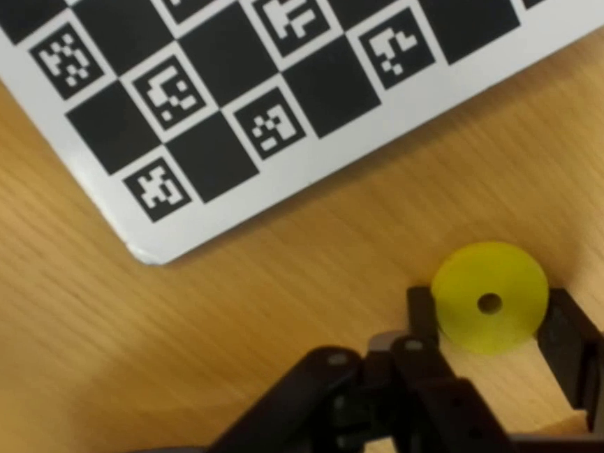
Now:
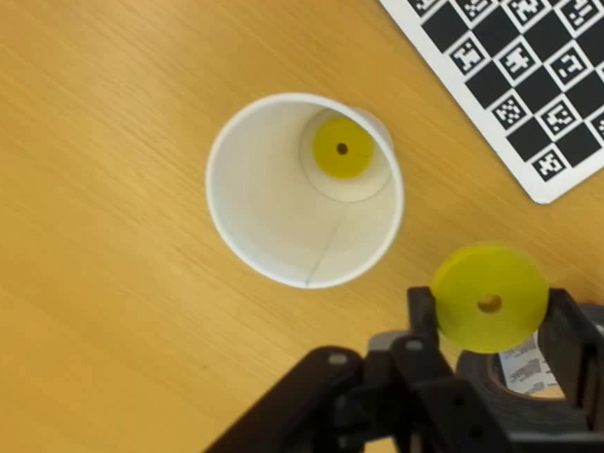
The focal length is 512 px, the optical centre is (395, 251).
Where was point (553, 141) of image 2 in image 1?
[163, 141]
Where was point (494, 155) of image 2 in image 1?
[56, 150]
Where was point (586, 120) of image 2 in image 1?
[227, 109]
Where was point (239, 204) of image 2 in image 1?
out of view
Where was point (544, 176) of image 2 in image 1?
[151, 210]
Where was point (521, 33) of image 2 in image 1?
out of view
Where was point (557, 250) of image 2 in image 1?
[195, 352]
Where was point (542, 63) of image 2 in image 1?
out of view
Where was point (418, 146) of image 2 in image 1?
out of view
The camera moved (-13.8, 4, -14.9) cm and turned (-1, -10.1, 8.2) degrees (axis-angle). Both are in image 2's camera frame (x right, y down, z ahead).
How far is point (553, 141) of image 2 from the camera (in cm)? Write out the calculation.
Same point in image 1: (163, 141)
Lens distortion: small
Corrected for the turn = (163, 141) rotated by (1, 10.1, -8.2) degrees = (251, 165)
Parallax in x = 251 - 553 = -302 px
Pixels from centre = 251 - 395 = -144 px
Depth = (focal length * move right - pixels from centre * move ahead) / parallax = (512 * (-13.8) - (-144) * (-14.9)) / (-302) = (-7065.6 - 2145.6) / (-302) = -9211.2 / (-302) = 30.5 cm
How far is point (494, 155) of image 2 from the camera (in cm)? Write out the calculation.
Same point in image 1: (56, 150)
Lens distortion: small
Corrected for the turn = (56, 150) rotated by (1, 10.1, -8.2) degrees = (162, 189)
Parallax in x = 162 - 494 = -332 px
Pixels from centre = 162 - 395 = -233 px
Depth = (focal length * move right - pixels from centre * move ahead) / parallax = (512 * (-13.8) - (-233) * (-14.9)) / (-332) = (-7065.6 - 3471.7) / (-332) = -10537.3 / (-332) = 31.7 cm
